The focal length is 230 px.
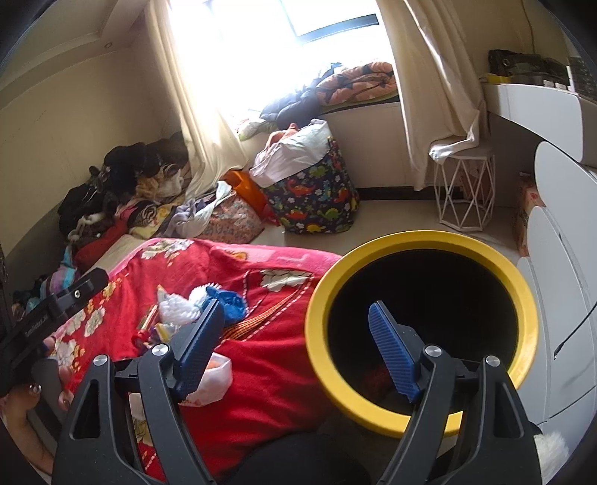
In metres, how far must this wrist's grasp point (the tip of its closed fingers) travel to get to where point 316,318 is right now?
0.12

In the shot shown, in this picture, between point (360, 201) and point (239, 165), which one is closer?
point (360, 201)

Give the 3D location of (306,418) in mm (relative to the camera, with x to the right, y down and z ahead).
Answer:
(11, 202, 212)

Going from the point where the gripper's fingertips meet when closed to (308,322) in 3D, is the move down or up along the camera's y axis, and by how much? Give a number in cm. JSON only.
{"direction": "down", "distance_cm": 4.5}

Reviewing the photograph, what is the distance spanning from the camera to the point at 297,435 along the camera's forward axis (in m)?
0.19

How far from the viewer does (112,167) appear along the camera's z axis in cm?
127.3

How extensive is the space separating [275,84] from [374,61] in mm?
970

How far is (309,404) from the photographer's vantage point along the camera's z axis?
0.22m

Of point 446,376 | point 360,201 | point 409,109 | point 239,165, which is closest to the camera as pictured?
point 446,376

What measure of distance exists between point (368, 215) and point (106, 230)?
6.120 ft

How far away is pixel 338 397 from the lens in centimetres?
15.4

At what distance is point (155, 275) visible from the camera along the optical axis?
1.575 feet

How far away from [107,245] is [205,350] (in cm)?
168.9

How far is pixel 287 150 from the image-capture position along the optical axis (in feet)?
3.46

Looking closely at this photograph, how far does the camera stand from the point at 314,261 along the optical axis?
0.38 m

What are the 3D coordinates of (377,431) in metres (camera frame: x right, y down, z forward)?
(0.061, 0.142, 0.124)

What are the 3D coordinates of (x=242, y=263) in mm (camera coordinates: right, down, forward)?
(-96, 32, 391)

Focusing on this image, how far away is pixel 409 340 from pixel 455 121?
1175 mm

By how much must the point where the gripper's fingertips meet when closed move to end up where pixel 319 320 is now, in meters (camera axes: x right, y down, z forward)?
(0.022, 0.043, 0.104)

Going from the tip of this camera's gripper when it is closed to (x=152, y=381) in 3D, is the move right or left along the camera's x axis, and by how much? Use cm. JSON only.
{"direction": "left", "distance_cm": 4.9}

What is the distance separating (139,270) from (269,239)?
1.01m

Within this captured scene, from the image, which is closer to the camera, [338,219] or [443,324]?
[443,324]

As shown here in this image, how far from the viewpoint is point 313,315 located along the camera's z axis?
23.8cm

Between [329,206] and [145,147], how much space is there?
1.46 meters

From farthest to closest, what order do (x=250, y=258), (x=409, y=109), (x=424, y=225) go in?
(x=424, y=225) → (x=409, y=109) → (x=250, y=258)

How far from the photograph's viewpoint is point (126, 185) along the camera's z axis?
133.9cm

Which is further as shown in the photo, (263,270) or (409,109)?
(409,109)
